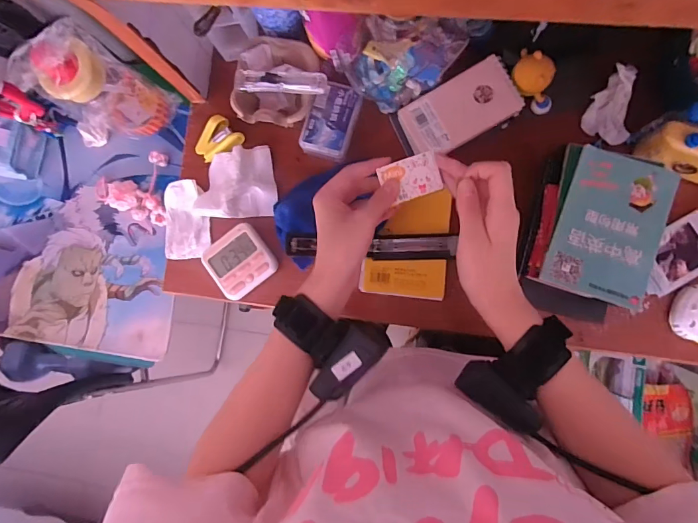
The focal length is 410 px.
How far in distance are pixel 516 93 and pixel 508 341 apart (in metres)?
0.31

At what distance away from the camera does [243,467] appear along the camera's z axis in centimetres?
32.7

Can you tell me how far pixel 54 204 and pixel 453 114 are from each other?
653 millimetres

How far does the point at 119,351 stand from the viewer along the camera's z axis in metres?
0.64

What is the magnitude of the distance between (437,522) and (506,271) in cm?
19.4

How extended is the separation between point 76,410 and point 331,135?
158.9 centimetres

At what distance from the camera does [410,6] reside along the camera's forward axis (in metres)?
0.20

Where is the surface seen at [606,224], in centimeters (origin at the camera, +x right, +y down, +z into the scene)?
(26.1, -3.7, 41.4)

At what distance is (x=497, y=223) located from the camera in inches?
12.95

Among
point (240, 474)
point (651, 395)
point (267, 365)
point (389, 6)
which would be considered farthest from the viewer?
point (651, 395)

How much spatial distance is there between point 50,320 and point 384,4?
71.8cm

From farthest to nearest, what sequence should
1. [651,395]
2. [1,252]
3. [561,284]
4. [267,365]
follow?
[651,395]
[1,252]
[561,284]
[267,365]

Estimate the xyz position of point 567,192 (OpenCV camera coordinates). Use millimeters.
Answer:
(224, -70, 419)

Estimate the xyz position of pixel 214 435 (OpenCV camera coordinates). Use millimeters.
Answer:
(-109, 141, 331)

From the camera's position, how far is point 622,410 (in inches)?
12.40

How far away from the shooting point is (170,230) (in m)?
0.55

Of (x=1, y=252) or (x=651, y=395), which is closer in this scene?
(x=1, y=252)

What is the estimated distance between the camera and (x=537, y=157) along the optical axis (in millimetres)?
560

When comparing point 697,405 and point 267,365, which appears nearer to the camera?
point 267,365

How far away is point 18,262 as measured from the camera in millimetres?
675

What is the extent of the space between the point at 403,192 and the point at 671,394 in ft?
3.07

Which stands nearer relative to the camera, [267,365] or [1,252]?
[267,365]

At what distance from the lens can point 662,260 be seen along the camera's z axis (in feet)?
1.58
